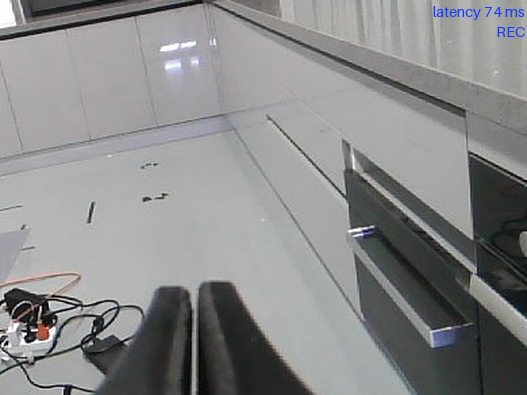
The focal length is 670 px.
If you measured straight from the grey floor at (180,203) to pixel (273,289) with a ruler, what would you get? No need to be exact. 1.0 m
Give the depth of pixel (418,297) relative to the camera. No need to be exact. 1.2 m
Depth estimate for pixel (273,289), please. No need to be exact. 2.1 m
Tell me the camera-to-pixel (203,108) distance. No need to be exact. 3.9 m
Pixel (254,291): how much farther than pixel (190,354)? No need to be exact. 2.0 m
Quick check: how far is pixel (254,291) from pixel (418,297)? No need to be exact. 0.9 m
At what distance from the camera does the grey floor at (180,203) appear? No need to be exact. 2.9 m
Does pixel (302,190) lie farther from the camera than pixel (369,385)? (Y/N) Y
